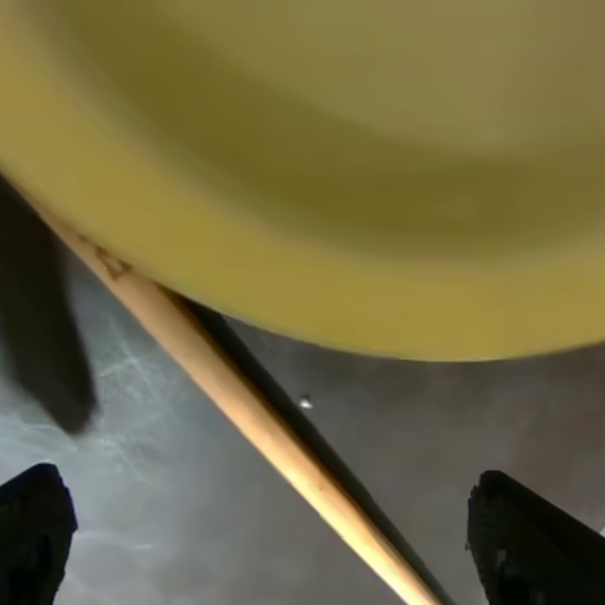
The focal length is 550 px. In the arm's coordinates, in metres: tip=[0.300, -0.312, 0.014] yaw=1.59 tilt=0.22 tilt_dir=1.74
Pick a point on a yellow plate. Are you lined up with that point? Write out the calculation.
Yellow plate: pixel (431, 178)
Spot straight below the gripper: (246, 433)
Error right in the picture ~ 0.031 m
Error up in the picture ~ 0.051 m
Picture right, in the arm's axes = (cos(yaw), sin(yaw)) = (cos(1.59), sin(1.59)) = (-0.019, 1.000)
Picture up, in the arm's axes = (-sin(yaw), cos(yaw)) = (-1.000, -0.019)
Move = error right * picture right + error up * picture up = 0.031 * (-0.019, 1.000) + 0.051 * (-1.000, -0.019) = (-0.052, 0.030) m
Goal = tip + move = (0.300, -0.312) + (-0.052, 0.030) = (0.248, -0.282) m
Distance to move = sqrt((-0.052)**2 + 0.030**2) = 0.060 m
Lined up (within 0.02 m)? 0.060 >= 0.02, so no
